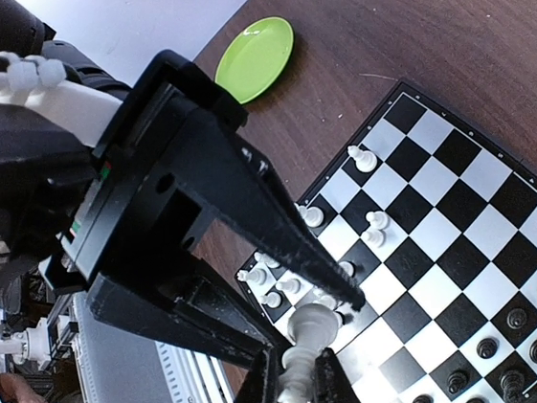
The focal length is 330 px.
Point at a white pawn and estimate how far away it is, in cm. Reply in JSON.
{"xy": [365, 160], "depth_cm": 28.9}
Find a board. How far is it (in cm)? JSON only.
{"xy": [480, 233], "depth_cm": 21.8}
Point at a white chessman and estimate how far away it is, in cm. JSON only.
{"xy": [313, 325], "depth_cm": 10.8}
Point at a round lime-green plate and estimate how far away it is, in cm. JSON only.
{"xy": [256, 57], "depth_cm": 45.8}
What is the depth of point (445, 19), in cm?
29.4
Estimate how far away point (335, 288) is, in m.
0.098
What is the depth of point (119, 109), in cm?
9.7
